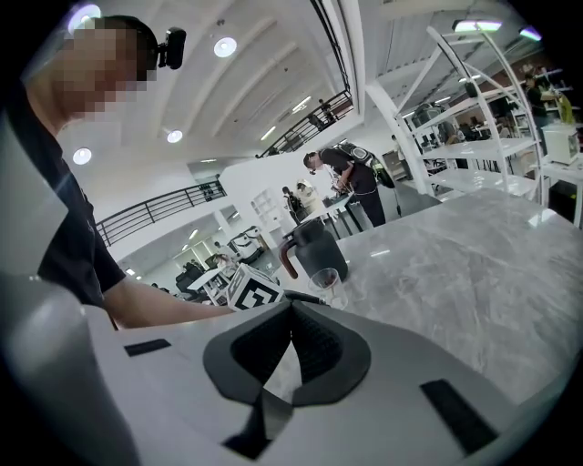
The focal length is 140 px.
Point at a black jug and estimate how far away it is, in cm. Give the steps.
Pixel: (316, 248)
Edges: (286, 270), (336, 245)
Apparent span = sqrt((336 - 286)^2 + (270 - 245)^2) = 56 px
True span ≈ 16.4 cm
Depth = focal length * true span / apparent span = 140 * 16.4 / 56 = 41.0 cm
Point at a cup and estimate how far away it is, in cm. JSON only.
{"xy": [326, 290], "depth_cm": 28.4}
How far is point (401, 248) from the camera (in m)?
0.38
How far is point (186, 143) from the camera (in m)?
4.32
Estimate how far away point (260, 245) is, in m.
5.07
